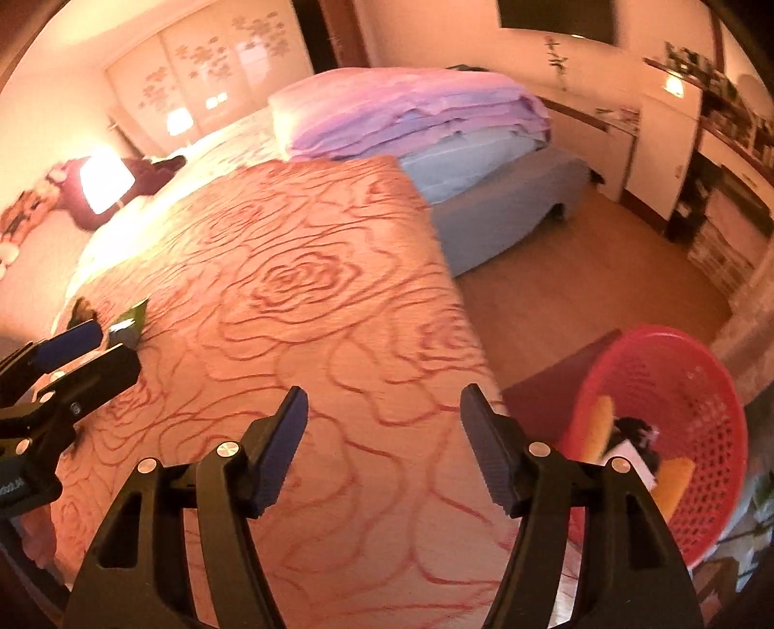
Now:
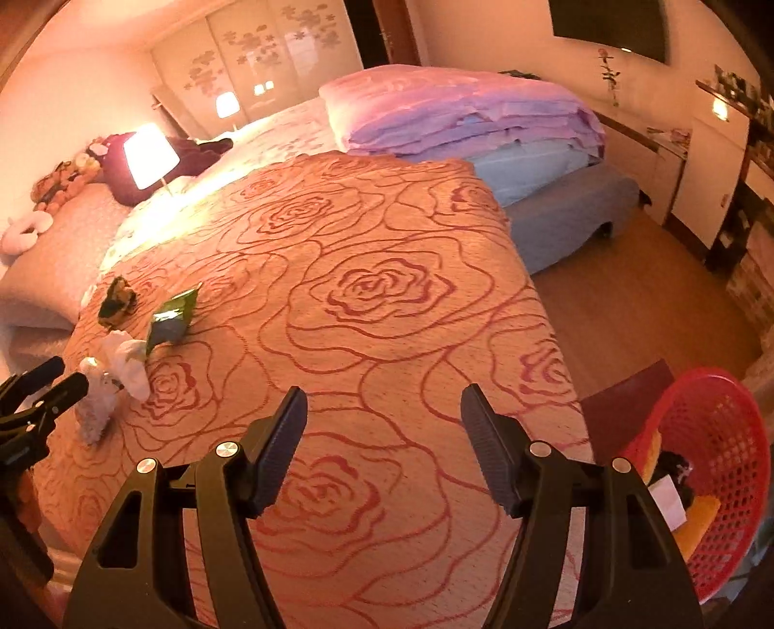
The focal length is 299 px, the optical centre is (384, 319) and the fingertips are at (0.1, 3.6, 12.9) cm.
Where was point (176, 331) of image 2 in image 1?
[131, 339]
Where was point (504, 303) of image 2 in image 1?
[407, 280]
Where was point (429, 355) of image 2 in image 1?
[335, 334]
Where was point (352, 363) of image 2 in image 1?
[269, 348]
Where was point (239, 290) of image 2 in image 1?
[182, 296]
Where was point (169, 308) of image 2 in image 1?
[124, 319]
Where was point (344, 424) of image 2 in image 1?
[262, 402]
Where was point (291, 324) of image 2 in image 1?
[222, 321]
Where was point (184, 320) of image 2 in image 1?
[137, 328]
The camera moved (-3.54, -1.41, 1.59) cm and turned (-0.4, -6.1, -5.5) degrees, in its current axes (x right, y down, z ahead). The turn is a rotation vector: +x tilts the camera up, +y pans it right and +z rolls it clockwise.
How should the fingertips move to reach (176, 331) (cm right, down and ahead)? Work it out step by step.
Same point in image 1: (131, 339)
Lens distortion: too large to triangulate
Depth by eye ≈ 19.4 cm
Right of the camera ≈ -16.4 cm
Down from the camera ≈ 0.9 cm
From the fingertips = (right, down, depth) - fingertips = (-16.4, 0.9, 19.4) - (0.1, 3.6, 12.9) = (-16.5, -2.7, 6.5) cm
Between the fingers? no
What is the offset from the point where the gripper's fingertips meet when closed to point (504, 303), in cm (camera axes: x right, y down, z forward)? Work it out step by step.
Same point in image 1: (407, 280)
Lens distortion: too large to triangulate
Depth by eye ≈ 16.8 cm
Right of the camera ≈ 7.2 cm
Down from the camera ≈ -0.9 cm
From the fingertips = (right, down, depth) - fingertips = (7.2, -0.9, 16.8) - (0.1, 3.6, 12.9) = (7.1, -4.5, 3.9) cm
Between the fingers? no
